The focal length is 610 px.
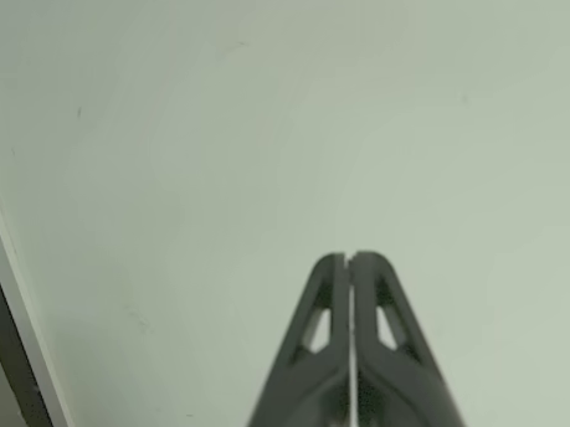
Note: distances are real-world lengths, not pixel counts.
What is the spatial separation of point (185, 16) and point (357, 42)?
17.5 cm

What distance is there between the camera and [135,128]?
2.268ft

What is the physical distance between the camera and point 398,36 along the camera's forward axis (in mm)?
611

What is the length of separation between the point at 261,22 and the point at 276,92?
0.074m

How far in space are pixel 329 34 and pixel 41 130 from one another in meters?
0.342

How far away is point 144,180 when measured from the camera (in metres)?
0.722

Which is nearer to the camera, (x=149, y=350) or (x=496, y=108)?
(x=496, y=108)

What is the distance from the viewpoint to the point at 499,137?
2.135 ft

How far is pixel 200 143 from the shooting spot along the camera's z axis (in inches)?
27.25

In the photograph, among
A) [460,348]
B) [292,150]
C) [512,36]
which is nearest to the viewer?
[512,36]

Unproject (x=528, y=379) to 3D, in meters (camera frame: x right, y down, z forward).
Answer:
(0.339, 0.231, 0.812)

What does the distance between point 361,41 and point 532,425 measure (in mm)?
611

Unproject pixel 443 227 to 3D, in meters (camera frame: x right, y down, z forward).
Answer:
(0.191, 0.017, 0.712)

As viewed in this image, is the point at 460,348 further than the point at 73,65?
Yes

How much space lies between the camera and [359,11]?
603 mm

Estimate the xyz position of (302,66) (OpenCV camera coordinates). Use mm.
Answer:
(20, -154, 637)

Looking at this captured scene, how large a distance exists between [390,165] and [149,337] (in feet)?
1.345

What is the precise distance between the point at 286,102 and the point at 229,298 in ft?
0.915

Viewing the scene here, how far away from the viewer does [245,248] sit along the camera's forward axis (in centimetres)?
75.6

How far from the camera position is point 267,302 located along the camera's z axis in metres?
0.792

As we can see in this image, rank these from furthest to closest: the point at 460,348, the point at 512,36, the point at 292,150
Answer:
the point at 460,348 > the point at 292,150 > the point at 512,36

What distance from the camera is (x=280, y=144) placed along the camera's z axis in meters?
0.682
